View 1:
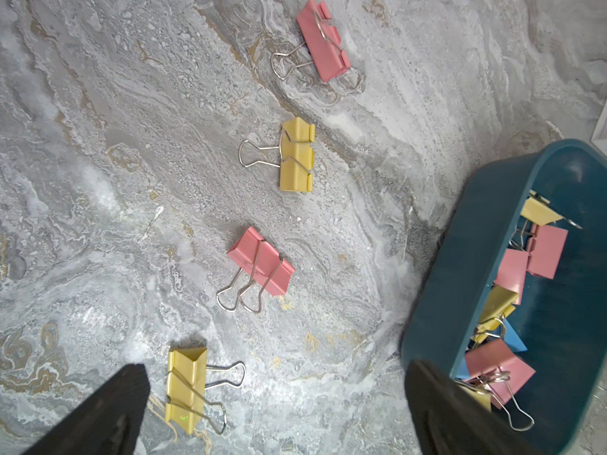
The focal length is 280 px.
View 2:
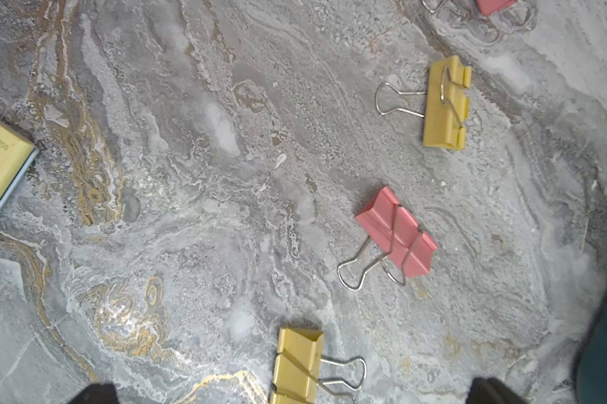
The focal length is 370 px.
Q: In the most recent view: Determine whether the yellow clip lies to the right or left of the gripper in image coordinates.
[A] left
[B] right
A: B
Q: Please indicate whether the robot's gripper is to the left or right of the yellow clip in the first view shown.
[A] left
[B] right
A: B
